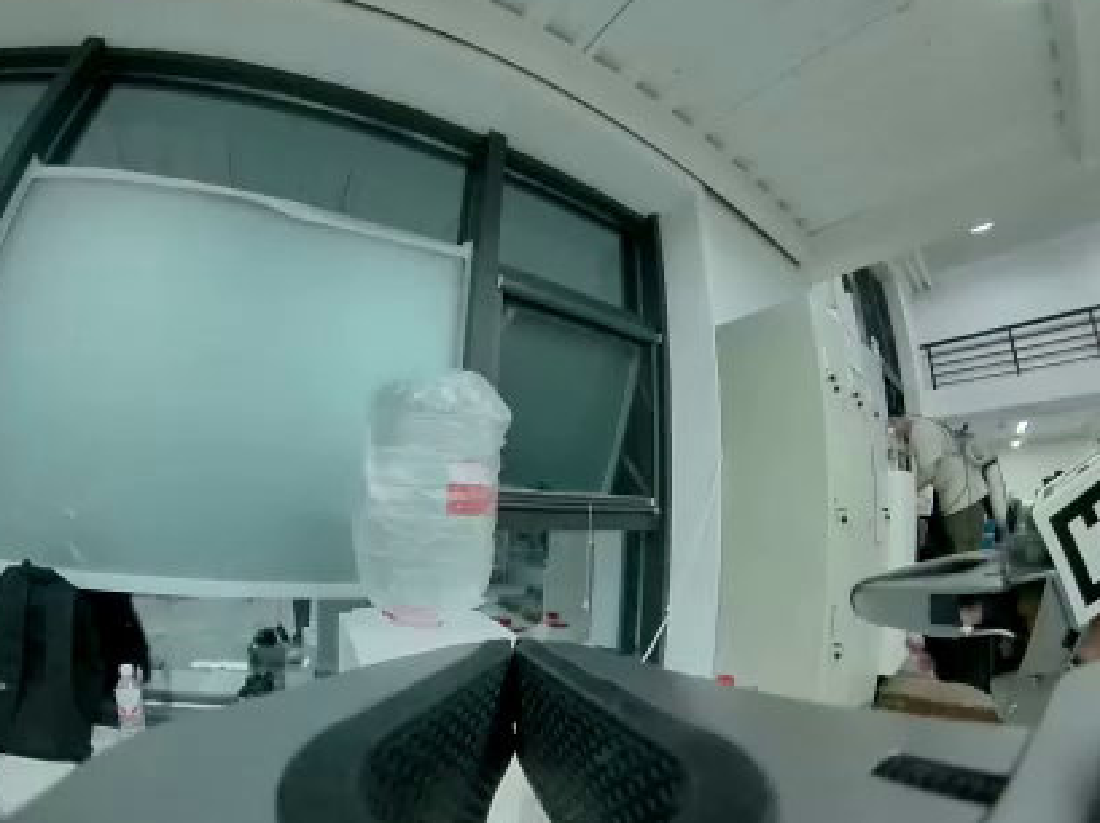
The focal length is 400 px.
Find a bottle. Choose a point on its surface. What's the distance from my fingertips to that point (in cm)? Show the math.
Where the fingertips would meet: at (529, 619), depth ~ 11.0 cm
Bottle: at (434, 501), depth ~ 66.4 cm
Forward = object depth - fingertip depth = 66.4 - 11.0 = 55.4 cm
Right of the fingertips ~ -12.0 cm
Down from the fingertips ~ 6.0 cm
Total distance = sqrt(forward**2 + right**2 + down**2) = sqrt(55.4**2 + (-12.0)**2 + 6.0**2) = 57.0 cm
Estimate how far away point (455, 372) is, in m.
0.722
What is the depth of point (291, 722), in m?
0.063
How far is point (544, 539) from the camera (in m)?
1.847
